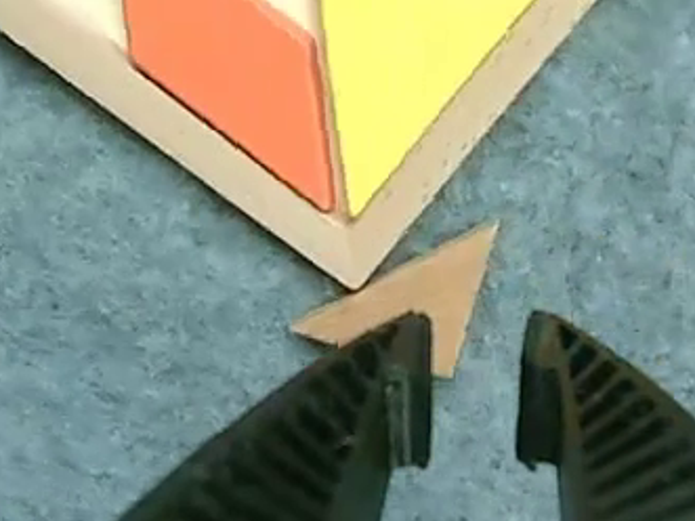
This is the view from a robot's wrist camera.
- Depth of pixel (112,368) from the viewer?
[A] 216 mm [B] 427 mm [C] 109 mm [D] 55 mm
- A
- Depth of pixel (475,7) from the viewer?
[A] 255 mm [B] 175 mm
- B
- Depth of pixel (391,419) from the viewer?
[A] 480 mm [B] 115 mm [C] 298 mm [D] 185 mm
- B
- Depth of pixel (137,164) from the viewer?
[A] 95 mm [B] 203 mm
- B
- Depth of pixel (530,175) from the viewer?
[A] 190 mm [B] 308 mm
- A
- Depth of pixel (454,417) from the viewer?
[A] 205 mm [B] 300 mm
- A
- Can you tell how far pixel (45,160) is from the camera?
[A] 413 mm [B] 206 mm
- B
- How far is pixel (530,175) located from pixel (112,368)?
[A] 63 mm [B] 98 mm [C] 152 mm [D] 41 mm
- B
